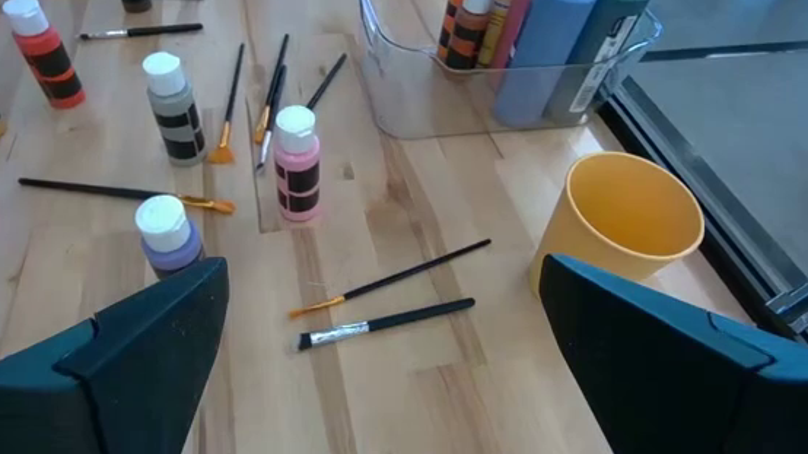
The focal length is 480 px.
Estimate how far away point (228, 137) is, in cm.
44.2
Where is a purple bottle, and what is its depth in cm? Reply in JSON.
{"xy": [171, 241], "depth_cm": 26.8}
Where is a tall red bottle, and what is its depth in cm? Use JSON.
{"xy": [38, 40], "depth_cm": 39.9}
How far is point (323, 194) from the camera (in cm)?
40.8
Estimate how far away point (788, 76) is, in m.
2.035
